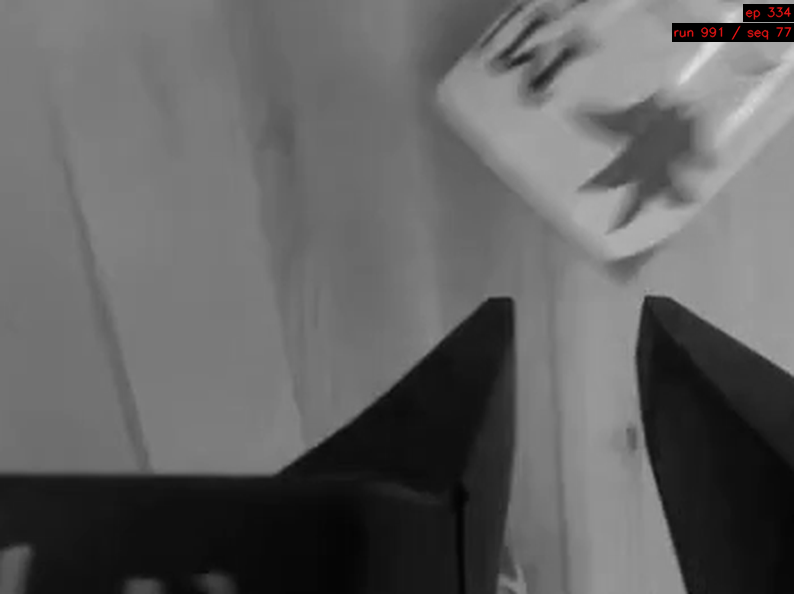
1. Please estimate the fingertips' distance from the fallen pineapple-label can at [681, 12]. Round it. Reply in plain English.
About 7 cm.
